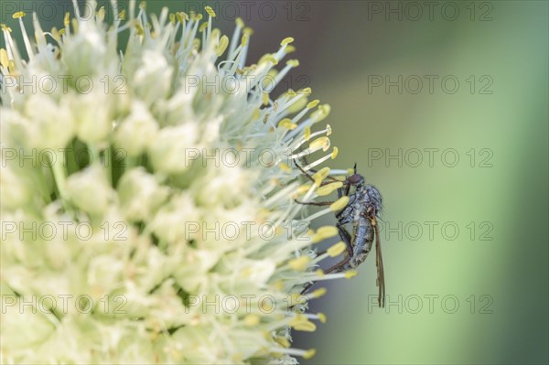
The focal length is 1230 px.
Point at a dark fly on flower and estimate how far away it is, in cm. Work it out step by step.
Position in the image: (360, 223)
Opposite edges: (347, 177), (380, 305)
Apparent size = √((380 − 347)² + (305 − 177)²) = 132 px
Actual size ≈ 1.1 cm
Distance from the camera = focal length × actual size ÷ apparent size = 1230 × 1.1 ÷ 132 = 10.2 cm
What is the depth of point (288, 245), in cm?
9.2
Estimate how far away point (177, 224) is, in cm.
8.6
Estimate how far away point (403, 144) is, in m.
0.118
